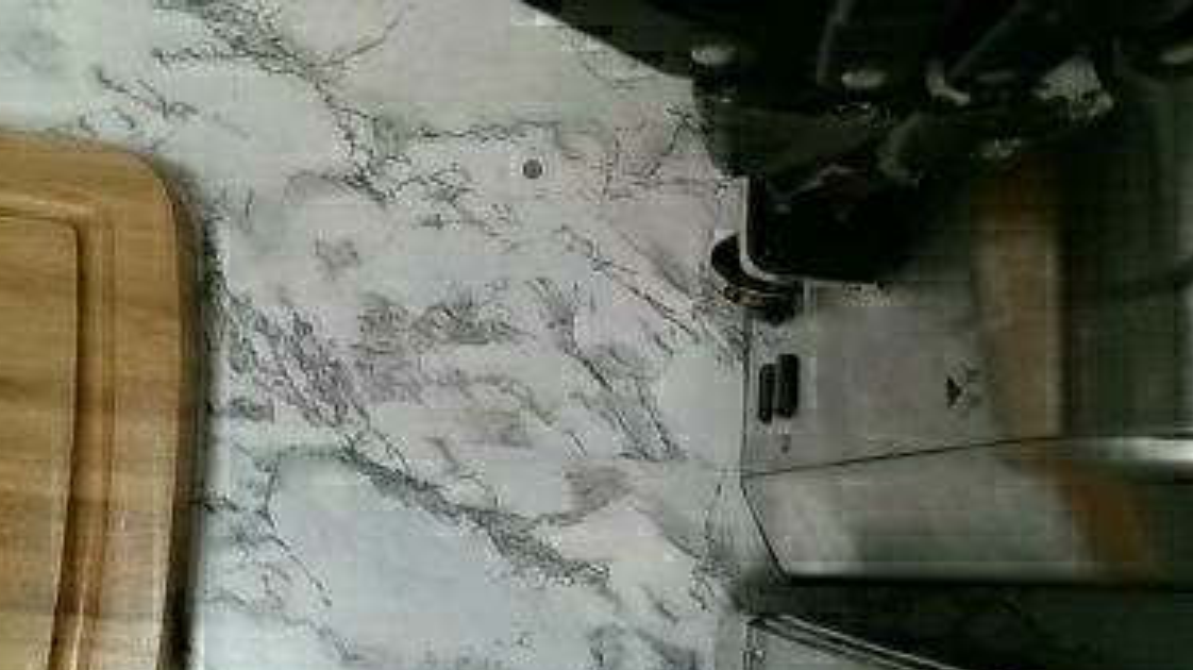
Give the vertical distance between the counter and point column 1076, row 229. 6.3 in.
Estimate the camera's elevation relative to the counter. 11.7 in.
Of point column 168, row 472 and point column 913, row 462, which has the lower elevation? Point column 168, row 472.
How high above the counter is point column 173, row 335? 0.7 in.
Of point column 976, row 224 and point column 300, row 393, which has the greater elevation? Point column 976, row 224.
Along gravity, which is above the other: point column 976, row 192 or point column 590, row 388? Point column 976, row 192.
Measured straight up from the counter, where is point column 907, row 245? 4.8 in.
